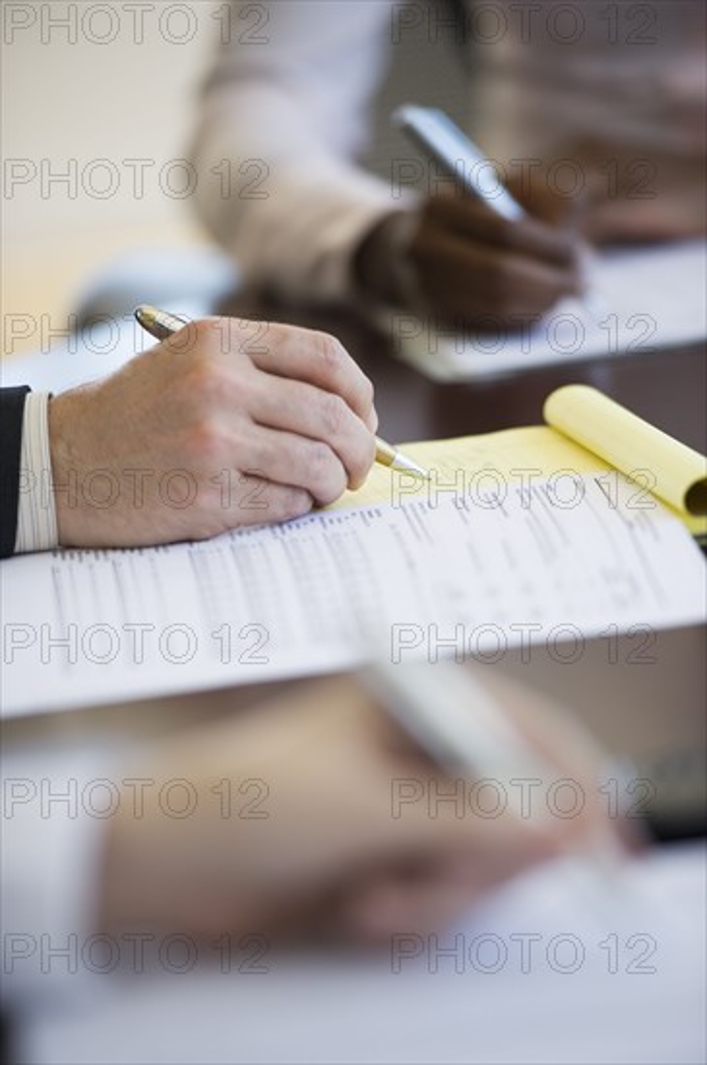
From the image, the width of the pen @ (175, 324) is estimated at one centimetre.
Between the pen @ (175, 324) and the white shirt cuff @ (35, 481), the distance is ten centimetres.
